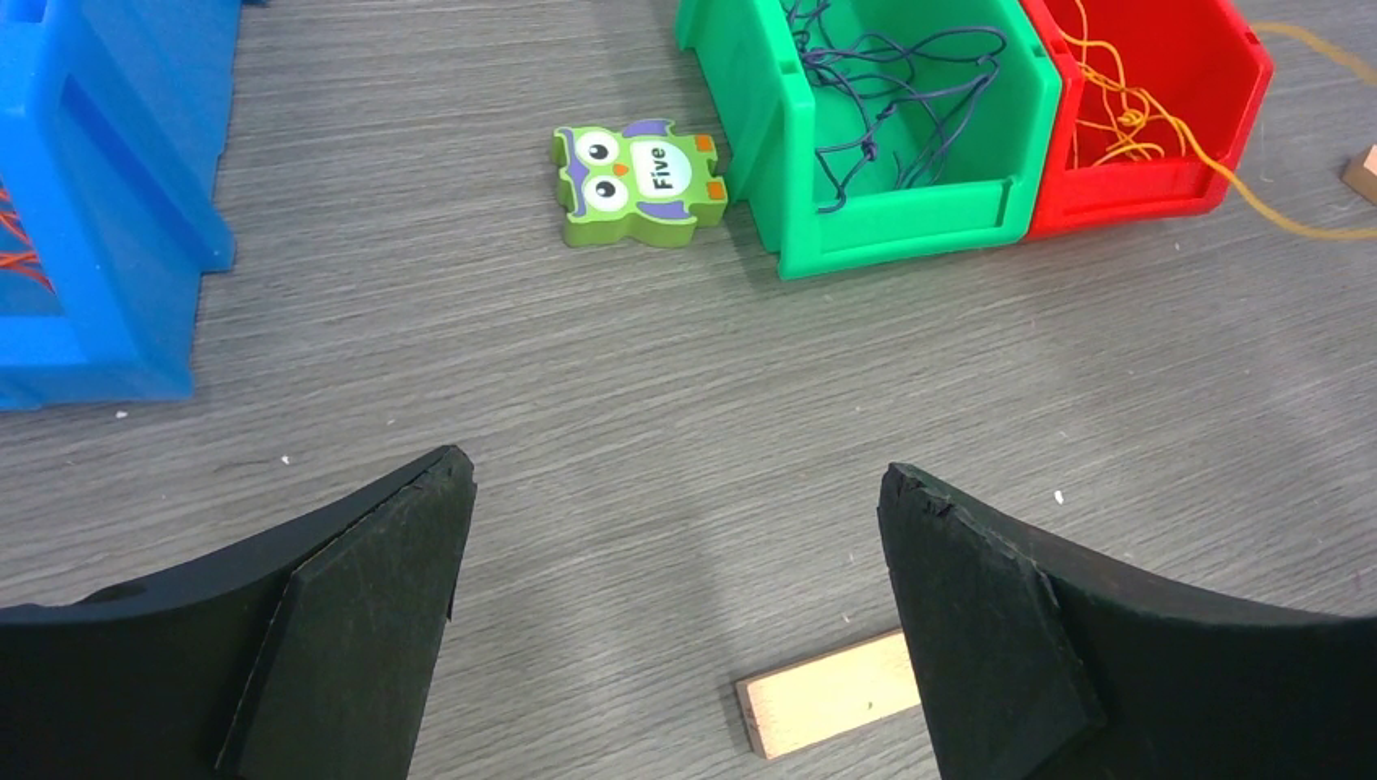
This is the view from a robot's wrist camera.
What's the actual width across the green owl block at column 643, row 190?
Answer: 6.9 centimetres
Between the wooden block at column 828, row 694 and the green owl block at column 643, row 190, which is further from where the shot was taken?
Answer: the green owl block
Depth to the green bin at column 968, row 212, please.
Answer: 29.6 centimetres
